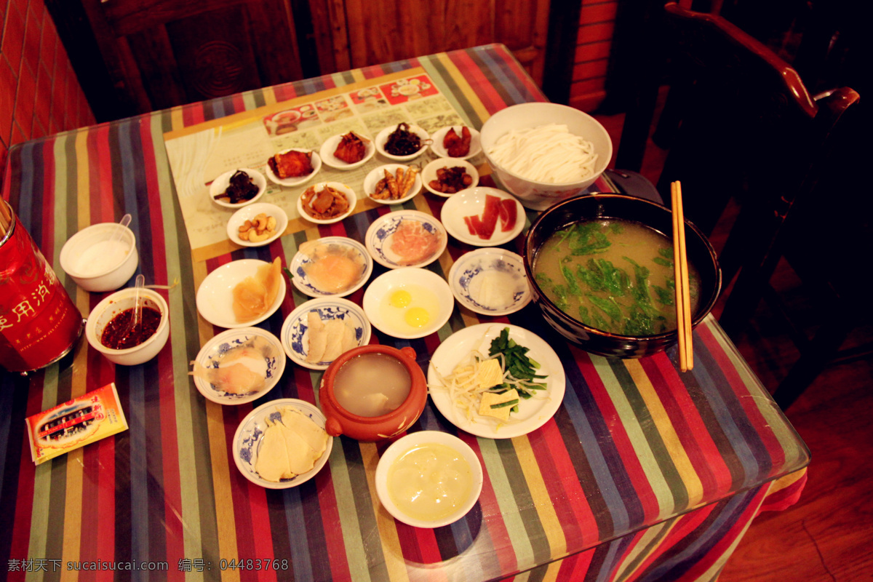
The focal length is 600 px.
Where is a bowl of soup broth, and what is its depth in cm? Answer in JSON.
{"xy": [615, 274], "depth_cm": 70.9}
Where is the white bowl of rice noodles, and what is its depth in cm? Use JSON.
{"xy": [545, 152], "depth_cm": 86.0}
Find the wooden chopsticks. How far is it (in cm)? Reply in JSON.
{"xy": [682, 280], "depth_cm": 61.8}
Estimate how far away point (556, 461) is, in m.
0.630
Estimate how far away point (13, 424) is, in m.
0.660
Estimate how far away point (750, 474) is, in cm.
61.8
